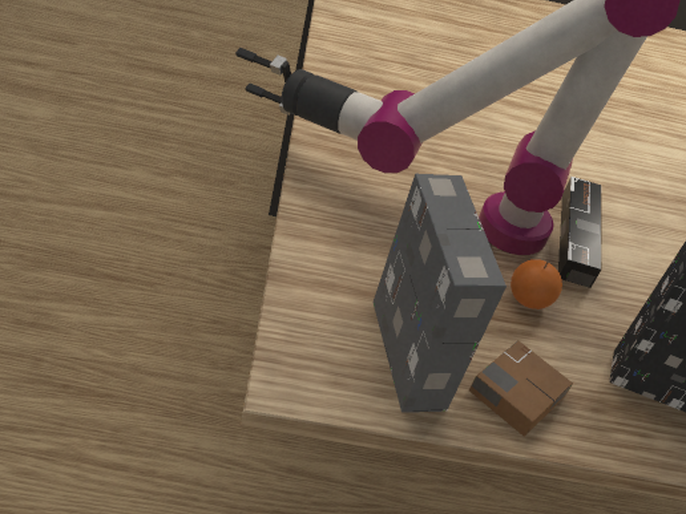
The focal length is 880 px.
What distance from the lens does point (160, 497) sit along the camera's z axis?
64.23 inches

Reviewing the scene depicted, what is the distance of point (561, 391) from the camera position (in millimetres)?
1015

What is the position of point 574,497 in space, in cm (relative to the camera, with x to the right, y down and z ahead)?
(47.9, 49.7, 181.5)

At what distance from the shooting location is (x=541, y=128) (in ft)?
3.667

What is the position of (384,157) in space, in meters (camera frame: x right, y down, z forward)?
(0.054, -0.128, 1.137)

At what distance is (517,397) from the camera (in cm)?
99.5

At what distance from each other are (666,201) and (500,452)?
0.606 m

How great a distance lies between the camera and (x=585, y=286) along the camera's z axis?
119.7cm

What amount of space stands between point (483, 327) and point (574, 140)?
0.332m

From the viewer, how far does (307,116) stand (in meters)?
1.185

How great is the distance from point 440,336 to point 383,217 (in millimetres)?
353

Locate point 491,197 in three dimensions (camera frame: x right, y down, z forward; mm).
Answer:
(208, -84, 1240)

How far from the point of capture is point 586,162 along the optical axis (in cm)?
141.2

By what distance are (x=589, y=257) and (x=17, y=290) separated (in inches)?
49.87

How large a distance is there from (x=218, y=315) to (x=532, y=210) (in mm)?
985

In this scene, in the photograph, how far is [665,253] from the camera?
1.286 meters

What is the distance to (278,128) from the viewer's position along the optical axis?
2513 millimetres

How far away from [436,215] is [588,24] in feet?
0.961
